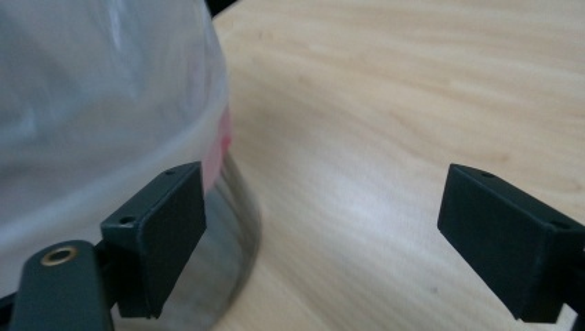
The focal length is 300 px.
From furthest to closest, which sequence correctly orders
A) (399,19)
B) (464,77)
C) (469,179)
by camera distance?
(399,19) > (464,77) > (469,179)

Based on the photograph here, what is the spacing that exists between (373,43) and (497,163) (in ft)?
0.65

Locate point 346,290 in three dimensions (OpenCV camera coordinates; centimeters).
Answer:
(3.5, 8.0, 19.0)

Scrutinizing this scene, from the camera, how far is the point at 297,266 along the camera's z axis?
208mm

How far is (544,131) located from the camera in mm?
220

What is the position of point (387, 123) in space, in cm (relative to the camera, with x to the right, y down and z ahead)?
(8.4, -3.7, 26.6)

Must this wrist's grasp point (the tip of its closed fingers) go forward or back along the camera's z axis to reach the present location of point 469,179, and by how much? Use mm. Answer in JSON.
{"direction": "back", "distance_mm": 29}

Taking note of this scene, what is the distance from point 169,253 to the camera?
2.91 inches

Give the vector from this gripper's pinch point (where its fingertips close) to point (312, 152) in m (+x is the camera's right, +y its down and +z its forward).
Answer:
(0.010, -0.018, 0.157)

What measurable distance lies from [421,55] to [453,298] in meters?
0.24

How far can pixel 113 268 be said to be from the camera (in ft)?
0.21

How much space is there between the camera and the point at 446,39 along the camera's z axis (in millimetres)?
314

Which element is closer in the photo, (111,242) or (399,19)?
(111,242)

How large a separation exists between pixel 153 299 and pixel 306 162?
0.669ft

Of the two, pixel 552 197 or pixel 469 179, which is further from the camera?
pixel 552 197

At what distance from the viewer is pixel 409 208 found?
21.2 centimetres

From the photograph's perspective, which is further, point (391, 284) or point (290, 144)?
point (290, 144)

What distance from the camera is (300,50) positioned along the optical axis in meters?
0.38

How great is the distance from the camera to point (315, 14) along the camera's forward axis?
0.43 meters

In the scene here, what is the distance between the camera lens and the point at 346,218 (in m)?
0.22

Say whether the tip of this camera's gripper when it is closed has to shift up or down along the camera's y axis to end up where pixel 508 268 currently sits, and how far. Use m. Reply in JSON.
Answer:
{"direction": "down", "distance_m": 0.018}

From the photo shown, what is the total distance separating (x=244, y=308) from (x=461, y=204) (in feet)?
0.54

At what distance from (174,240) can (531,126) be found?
0.863 feet

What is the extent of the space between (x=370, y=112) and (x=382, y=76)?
5.2cm

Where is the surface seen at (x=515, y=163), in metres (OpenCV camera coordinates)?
(0.158, -0.001, 0.211)

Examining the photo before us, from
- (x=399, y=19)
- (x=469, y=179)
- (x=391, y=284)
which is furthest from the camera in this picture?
(x=399, y=19)

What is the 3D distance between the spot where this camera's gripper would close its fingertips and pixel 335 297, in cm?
11.1
